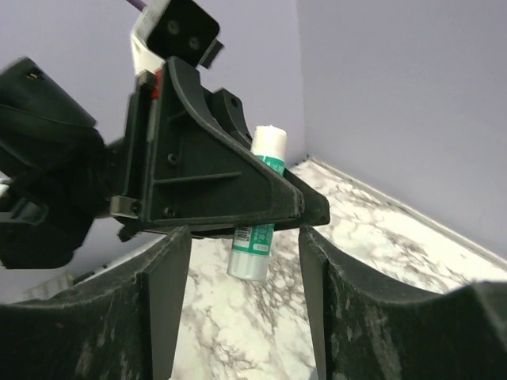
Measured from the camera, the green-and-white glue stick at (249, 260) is 0.15 metres away.
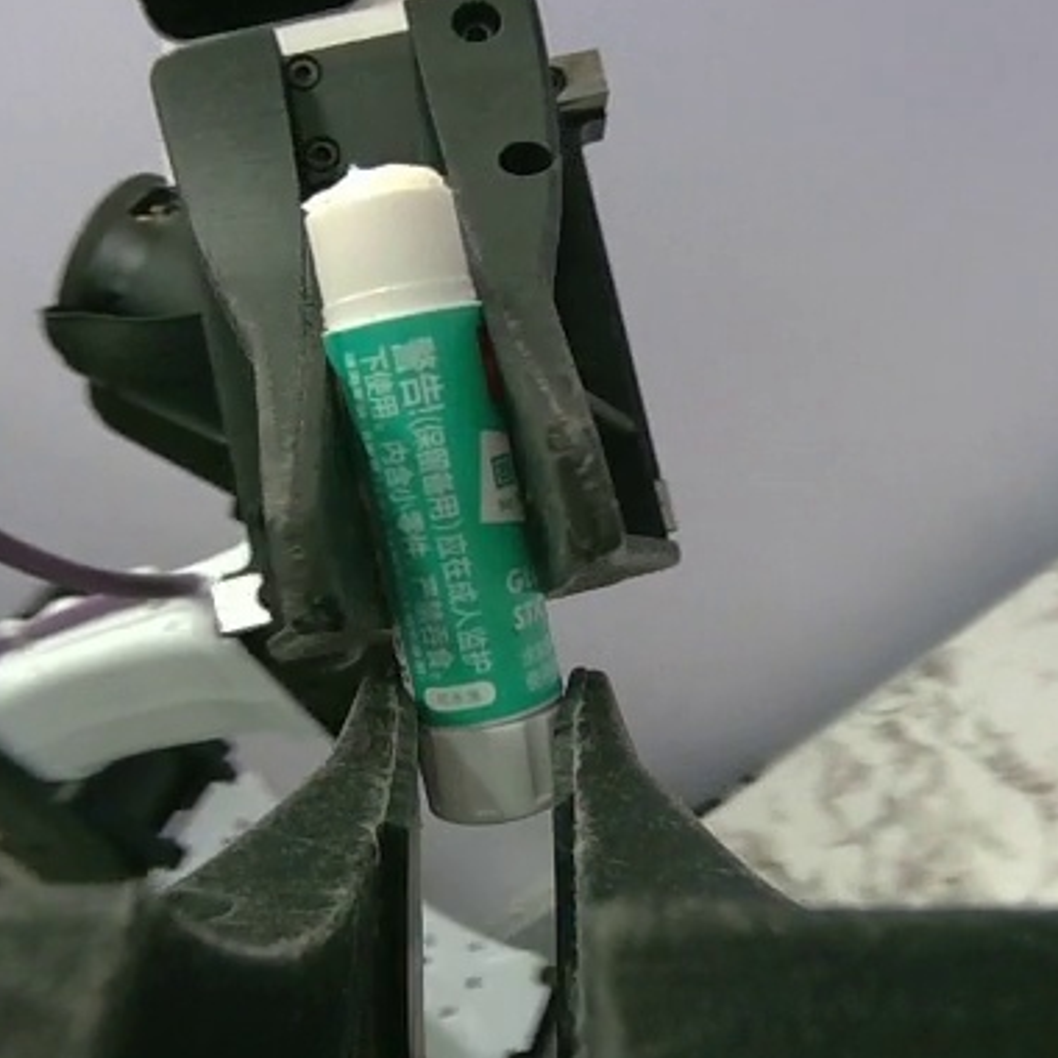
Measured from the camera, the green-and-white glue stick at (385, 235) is 0.12 metres away.
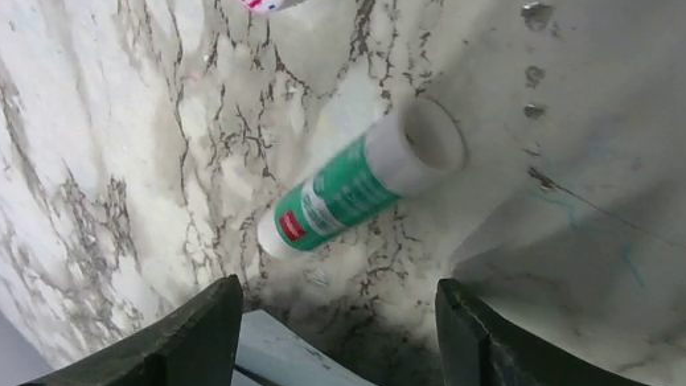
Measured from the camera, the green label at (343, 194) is 0.14 metres away.
